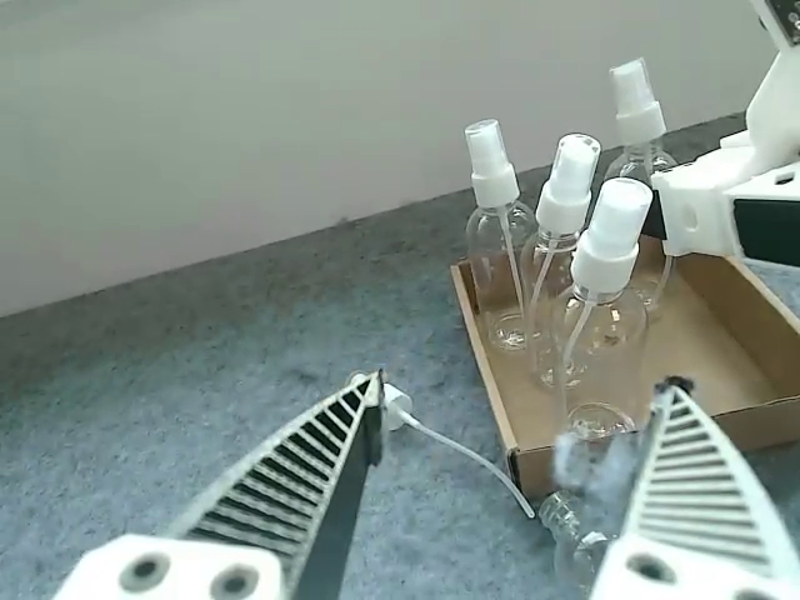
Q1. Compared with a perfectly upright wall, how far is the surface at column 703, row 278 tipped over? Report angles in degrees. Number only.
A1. 5

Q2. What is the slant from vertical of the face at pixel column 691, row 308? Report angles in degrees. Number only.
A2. 88

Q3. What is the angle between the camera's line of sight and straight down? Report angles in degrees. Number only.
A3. 51

